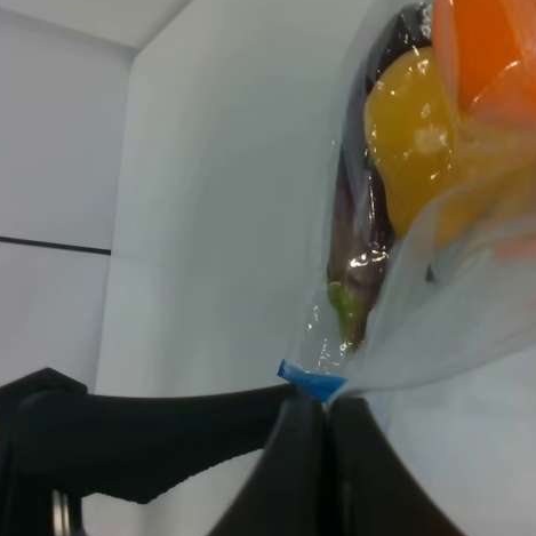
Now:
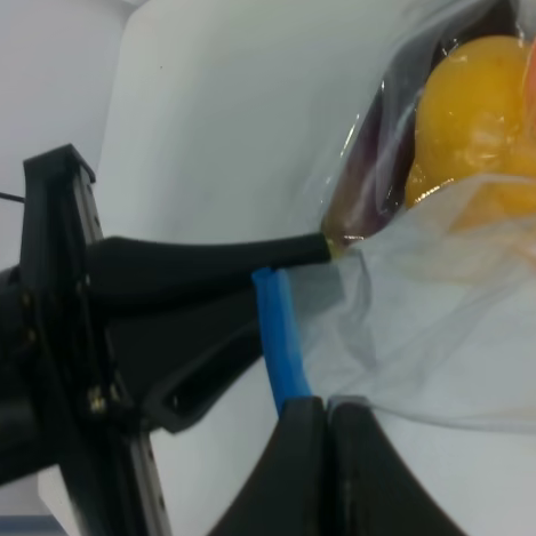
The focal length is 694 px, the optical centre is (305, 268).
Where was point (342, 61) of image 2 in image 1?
[320, 84]
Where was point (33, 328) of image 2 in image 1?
moved
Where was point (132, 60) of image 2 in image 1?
[139, 100]
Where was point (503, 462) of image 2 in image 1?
[489, 461]
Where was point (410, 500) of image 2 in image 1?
on the gripper
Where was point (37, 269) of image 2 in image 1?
moved
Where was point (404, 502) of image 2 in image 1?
on the gripper
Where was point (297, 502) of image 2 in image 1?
on the gripper
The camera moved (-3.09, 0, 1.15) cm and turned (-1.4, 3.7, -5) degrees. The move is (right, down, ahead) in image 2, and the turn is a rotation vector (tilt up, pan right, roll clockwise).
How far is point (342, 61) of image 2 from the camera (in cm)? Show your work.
In image 1: (320, 84)
Lens distortion: small
With the camera's turn undone = (320, 84) rotated by (1.4, -3.7, 5) degrees = (292, 66)
Disparity in x = 292 - 342 = -50 px
Pixels from centre = 292 - 305 = -13 px
Depth = (focal length * move right - pixels from centre * move ahead) / disparity = (694 * (-3.09) - (-13) * 1.15) / (-50) = (-2144.46 - (-14.95)) / (-50) = -2129.51 / (-50) = 42.6 cm
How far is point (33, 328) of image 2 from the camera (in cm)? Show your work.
In image 1: it moved, so can't triangulate
Estimated depth ~ 15.2 cm
